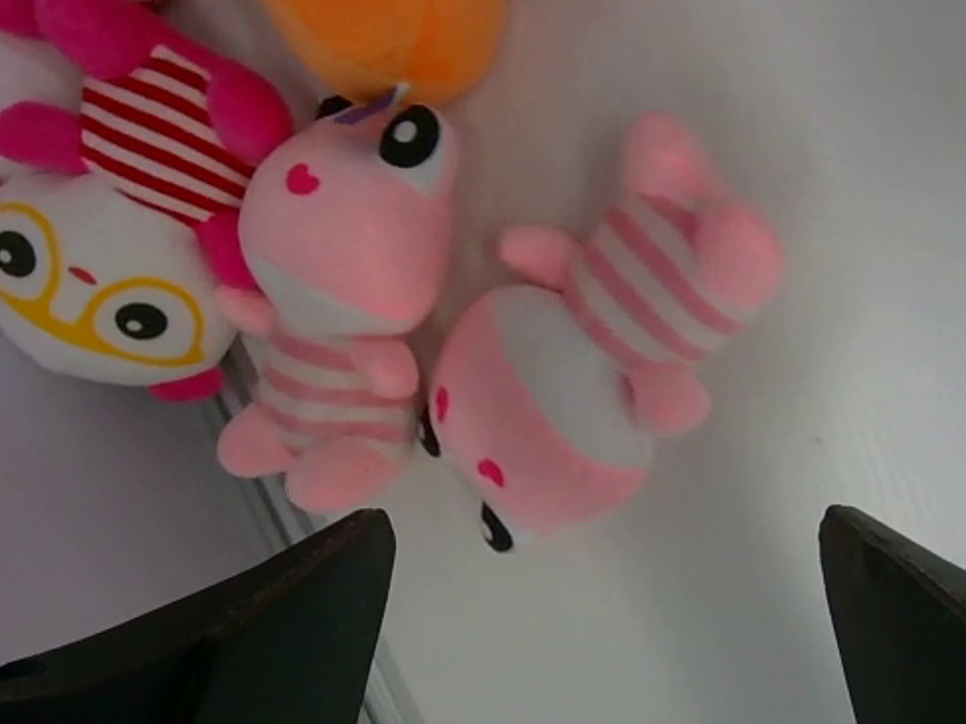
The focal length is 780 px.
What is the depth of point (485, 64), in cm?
34.6
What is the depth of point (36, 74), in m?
0.350
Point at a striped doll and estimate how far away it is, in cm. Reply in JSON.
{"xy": [94, 270], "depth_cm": 35.6}
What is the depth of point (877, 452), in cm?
36.7
